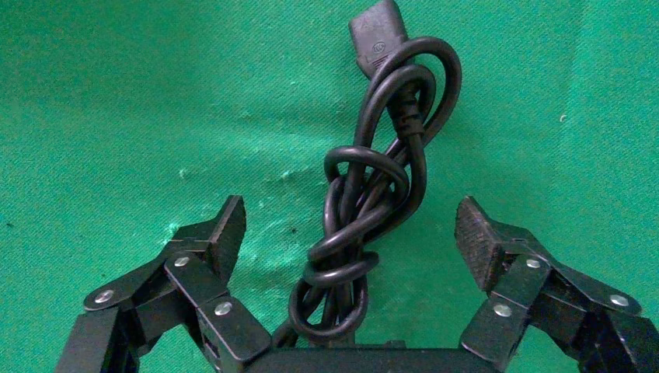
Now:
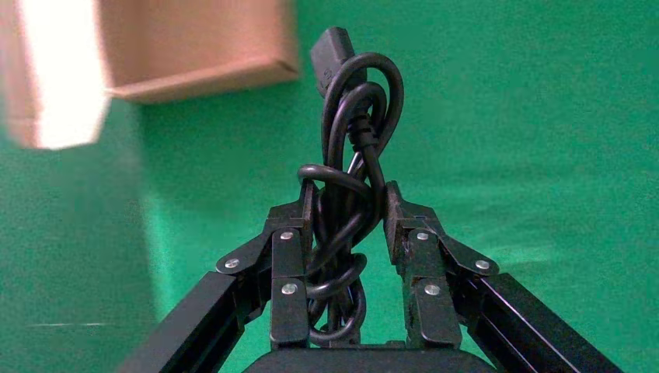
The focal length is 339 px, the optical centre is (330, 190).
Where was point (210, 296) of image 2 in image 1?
on the gripper
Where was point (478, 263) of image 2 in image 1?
on the gripper
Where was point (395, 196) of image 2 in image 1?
on the gripper
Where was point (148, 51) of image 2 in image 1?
out of view
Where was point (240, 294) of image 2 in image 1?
on the gripper
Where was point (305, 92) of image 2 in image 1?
out of view
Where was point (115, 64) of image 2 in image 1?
out of view
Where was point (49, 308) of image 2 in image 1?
out of view
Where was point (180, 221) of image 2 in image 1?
out of view
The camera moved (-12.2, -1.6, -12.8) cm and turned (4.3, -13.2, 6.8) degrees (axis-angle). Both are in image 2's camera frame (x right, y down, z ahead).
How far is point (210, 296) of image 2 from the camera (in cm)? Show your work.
Same point in image 1: it moves with the camera, so can't triangulate
Depth ≈ 9.3 cm
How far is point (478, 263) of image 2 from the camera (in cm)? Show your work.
Same point in image 1: it moves with the camera, so can't triangulate
Depth ≈ 10.8 cm
